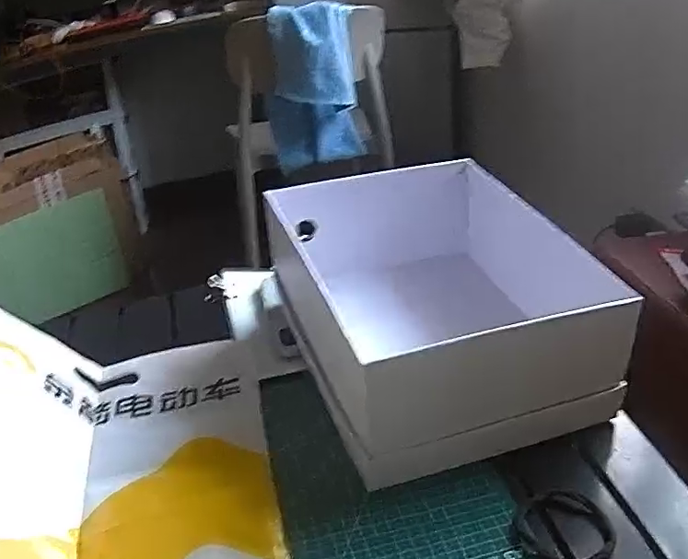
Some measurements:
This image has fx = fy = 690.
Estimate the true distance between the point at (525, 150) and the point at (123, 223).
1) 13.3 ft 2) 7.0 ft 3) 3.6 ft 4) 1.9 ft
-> 3
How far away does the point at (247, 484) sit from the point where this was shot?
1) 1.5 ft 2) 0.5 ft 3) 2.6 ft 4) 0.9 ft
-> 1
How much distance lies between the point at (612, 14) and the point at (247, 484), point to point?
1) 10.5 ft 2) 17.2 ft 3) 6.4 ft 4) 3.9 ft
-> 4
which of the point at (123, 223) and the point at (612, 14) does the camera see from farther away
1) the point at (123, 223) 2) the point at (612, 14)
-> 1
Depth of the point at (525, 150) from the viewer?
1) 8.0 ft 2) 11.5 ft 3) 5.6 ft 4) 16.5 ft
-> 3
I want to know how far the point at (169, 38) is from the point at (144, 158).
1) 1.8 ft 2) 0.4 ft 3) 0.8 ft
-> 1
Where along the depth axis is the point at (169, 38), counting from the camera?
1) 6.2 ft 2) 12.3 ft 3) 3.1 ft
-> 1
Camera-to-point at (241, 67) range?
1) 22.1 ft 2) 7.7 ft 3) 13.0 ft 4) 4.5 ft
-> 4
